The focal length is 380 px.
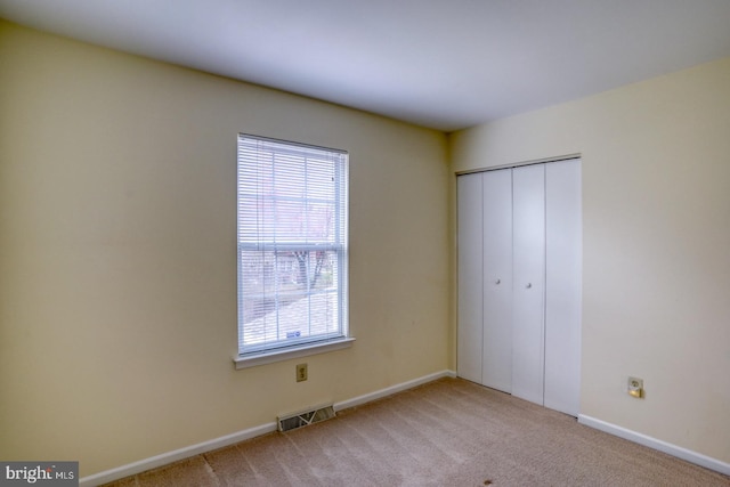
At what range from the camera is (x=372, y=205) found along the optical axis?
316 cm

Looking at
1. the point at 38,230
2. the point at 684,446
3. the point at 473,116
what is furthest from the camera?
the point at 473,116

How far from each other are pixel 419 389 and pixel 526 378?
905 mm

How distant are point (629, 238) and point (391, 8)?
2121mm

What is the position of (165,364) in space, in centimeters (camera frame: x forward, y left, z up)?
(225, 116, -71)

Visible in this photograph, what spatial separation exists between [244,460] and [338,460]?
0.56 m

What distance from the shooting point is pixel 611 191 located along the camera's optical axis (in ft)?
8.68

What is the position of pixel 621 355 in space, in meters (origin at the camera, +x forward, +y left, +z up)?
(2.61, -1.74, -0.76)

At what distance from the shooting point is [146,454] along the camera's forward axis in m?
2.18

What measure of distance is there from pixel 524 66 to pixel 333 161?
1433 mm

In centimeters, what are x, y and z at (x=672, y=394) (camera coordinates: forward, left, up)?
(238, -190, -93)

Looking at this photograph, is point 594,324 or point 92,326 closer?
point 92,326

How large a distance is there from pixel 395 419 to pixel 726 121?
2782 millimetres

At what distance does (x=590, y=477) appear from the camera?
2141 mm

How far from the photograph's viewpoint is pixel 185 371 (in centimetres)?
231

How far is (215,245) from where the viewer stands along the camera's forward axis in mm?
2412

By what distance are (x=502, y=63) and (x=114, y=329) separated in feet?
8.71

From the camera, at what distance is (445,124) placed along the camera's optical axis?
347 cm

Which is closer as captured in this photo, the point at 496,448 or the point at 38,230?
the point at 38,230

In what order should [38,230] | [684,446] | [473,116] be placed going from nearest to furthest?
[38,230] → [684,446] → [473,116]

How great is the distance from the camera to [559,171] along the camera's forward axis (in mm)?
2965

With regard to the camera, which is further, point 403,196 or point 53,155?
point 403,196

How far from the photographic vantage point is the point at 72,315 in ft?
6.53
